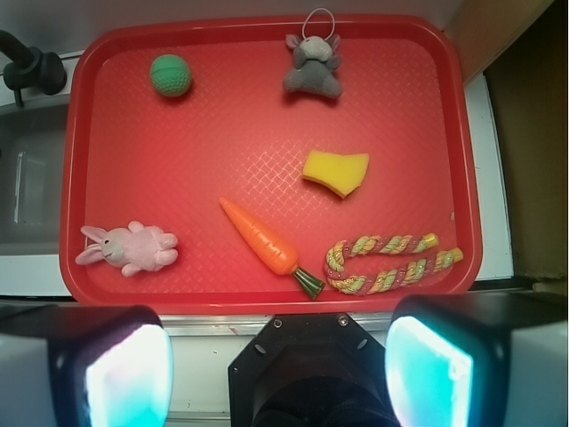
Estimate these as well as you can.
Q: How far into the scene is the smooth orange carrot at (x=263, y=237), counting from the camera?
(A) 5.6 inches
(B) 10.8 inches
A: B
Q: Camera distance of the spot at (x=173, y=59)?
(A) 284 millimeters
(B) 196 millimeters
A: A
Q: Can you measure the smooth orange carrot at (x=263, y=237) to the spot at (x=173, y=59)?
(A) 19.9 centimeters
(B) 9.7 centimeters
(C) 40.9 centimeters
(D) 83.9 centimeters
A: A
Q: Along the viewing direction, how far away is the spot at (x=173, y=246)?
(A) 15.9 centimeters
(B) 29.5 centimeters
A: B
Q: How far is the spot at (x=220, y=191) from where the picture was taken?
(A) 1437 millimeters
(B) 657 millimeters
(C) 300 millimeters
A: C
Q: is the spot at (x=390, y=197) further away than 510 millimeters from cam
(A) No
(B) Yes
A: A
